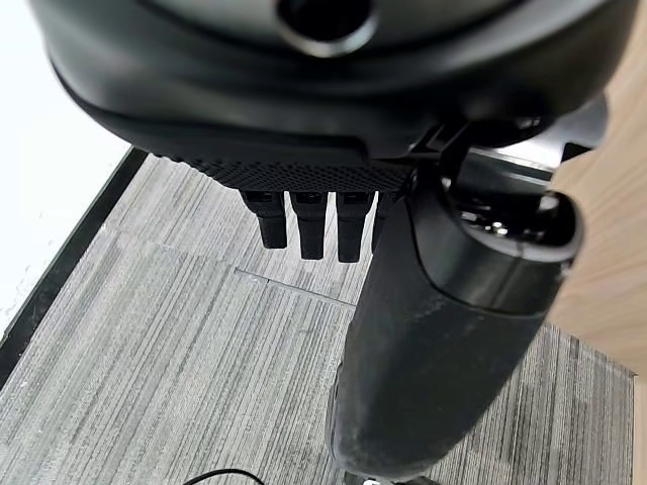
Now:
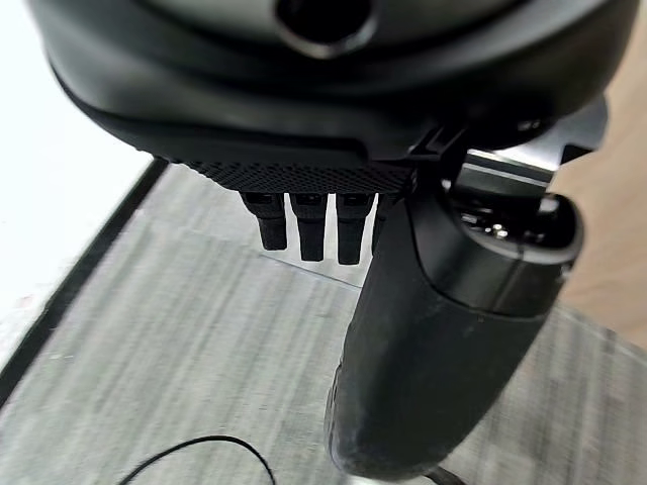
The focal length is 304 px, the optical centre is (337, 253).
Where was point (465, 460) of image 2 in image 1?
[447, 468]
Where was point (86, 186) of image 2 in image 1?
[45, 201]
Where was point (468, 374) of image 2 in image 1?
on the gripper
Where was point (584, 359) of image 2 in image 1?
[554, 364]
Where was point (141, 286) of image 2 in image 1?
[111, 306]
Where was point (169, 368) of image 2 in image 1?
[147, 392]
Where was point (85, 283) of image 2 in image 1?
[50, 304]
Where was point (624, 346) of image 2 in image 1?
[589, 351]
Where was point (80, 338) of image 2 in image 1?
[48, 365]
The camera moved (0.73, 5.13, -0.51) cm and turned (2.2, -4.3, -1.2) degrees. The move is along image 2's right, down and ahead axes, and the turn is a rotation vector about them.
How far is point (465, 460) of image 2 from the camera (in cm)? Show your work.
Same point in image 1: (447, 468)
Lens distortion: small
Without the rotation = (447, 468) rotated by (-2.2, 4.3, 1.2) degrees = (472, 496)
Disparity in y = 496 - 460 = 36 px
Pixels from centre = 496 - 253 = 243 px
Depth = (focal length × move down - pixels from centre × move ahead) / disparity = (304 × 5.13 - 243 × (-0.51)) / 36 = (1559.52 - (-123.93)) / 36 = 1683.45 / 36 = 46.8 cm
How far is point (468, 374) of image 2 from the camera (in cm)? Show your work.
Same point in image 1: it moves with the camera, so can't triangulate
Estimated depth ≈ 6.6 cm
